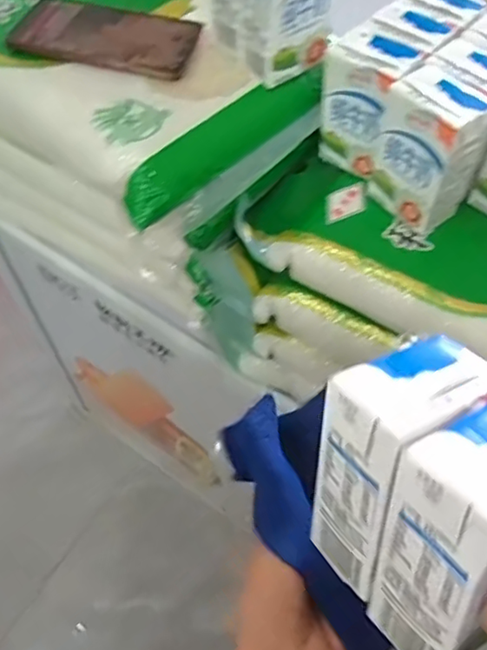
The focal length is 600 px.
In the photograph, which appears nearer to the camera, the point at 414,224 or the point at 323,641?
the point at 323,641

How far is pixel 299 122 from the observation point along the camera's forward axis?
528 mm

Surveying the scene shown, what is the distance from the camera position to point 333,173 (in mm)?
570

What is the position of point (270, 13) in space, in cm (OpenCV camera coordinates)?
(2.0, -23.6, 45.7)

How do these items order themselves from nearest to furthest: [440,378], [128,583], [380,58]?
1. [440,378]
2. [380,58]
3. [128,583]

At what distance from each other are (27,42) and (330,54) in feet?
0.880

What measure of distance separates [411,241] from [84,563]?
4.186 ft

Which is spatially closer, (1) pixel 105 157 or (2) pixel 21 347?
(1) pixel 105 157

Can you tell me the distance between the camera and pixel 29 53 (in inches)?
20.66

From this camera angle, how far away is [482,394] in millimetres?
233

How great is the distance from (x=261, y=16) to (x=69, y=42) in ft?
0.594

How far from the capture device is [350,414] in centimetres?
23.4

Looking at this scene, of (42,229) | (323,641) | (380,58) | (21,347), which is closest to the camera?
(323,641)

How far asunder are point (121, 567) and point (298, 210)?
1201 mm

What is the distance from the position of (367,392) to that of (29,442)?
1578 mm

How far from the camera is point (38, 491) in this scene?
63.96 inches

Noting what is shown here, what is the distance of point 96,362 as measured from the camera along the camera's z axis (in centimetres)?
107.5

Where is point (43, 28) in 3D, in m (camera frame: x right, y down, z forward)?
(-0.179, -0.266, 0.536)

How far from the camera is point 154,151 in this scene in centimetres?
46.0

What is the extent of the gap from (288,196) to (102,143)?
7.74 inches

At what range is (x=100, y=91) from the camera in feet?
1.658

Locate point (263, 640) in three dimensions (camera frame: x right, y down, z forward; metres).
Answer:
(0.010, 0.154, 0.289)

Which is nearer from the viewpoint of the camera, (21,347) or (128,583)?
(128,583)
